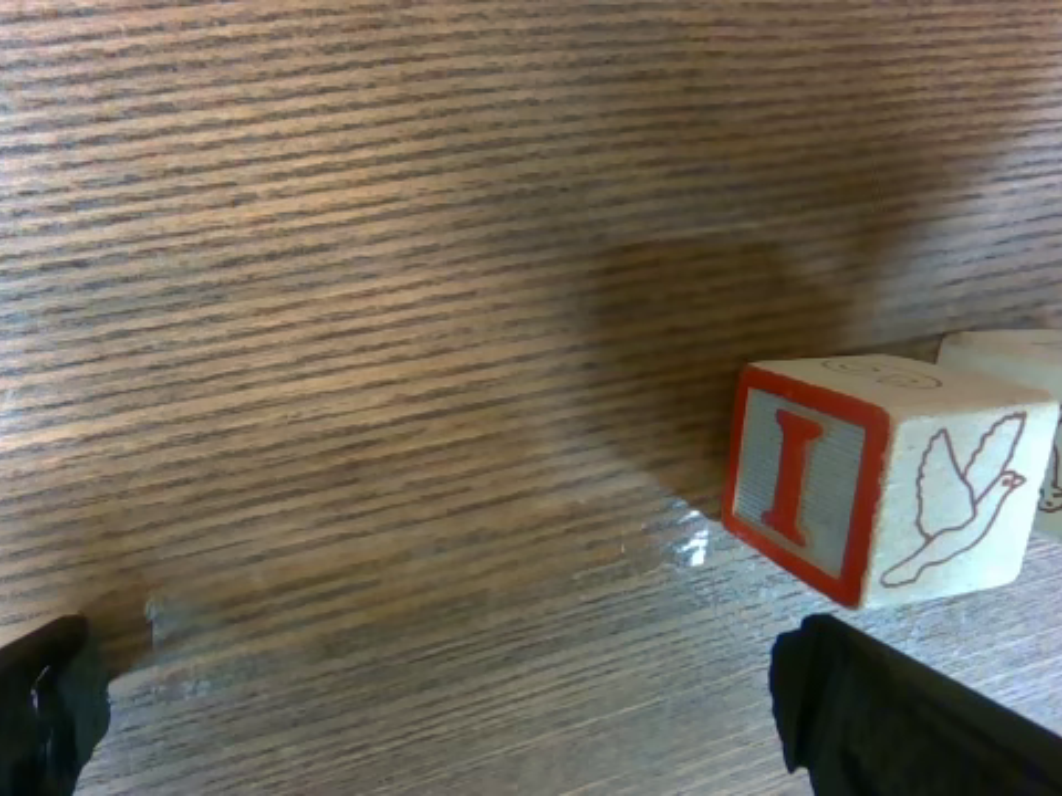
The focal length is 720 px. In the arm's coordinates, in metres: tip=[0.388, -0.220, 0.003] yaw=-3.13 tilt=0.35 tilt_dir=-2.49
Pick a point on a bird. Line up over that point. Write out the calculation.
Bird: at (965, 489)
Going straight down, the gripper lands at: (414, 593)
Offset right in the image ≈ 0.070 m
Offset up in the image ≈ 0.021 m
Image right, in the arm's axes = (cos(yaw), sin(yaw)) = (cos(-3.13), sin(-3.13)) = (-1.000, -0.012)
Image up, in the arm's axes = (-sin(yaw), cos(yaw)) = (0.012, -1.000)
Move = offset right * image right + offset up * image up = 0.070 * (-1.000, -0.012) + 0.021 * (0.012, -1.000) = (-0.070, -0.022) m
Goal = tip + move = (0.388, -0.220) + (-0.070, -0.022) = (0.318, -0.242) m
Length of the move = sqrt((-0.070)^2 + (-0.022)^2) = 0.073 m
Lined up to begin with (within 0.02 m)? 0.073 >= 0.02, so no
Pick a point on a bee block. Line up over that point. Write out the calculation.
Bee block: at (892, 445)
Going straight down, the gripper lands at: (414, 593)
Offset right in the image ≈ 0.056 m
Offset up in the image ≈ 0.029 m
Image right, in the arm's axes = (cos(yaw), sin(yaw)) = (cos(-3.13), sin(-3.13)) = (-1.000, -0.012)
Image up, in the arm's axes = (-sin(yaw), cos(yaw)) = (0.012, -1.000)
Move = offset right * image right + offset up * image up = 0.056 * (-1.000, -0.012) + 0.029 * (0.012, -1.000) = (-0.056, -0.030) m
Goal = tip + move = (0.388, -0.220) + (-0.056, -0.030) = (0.332, -0.250) m
Length of the move = sqrt((-0.056)^2 + (-0.030)^2) = 0.064 m
Lined up to begin with (within 0.02 m)? 0.064 >= 0.02, so no
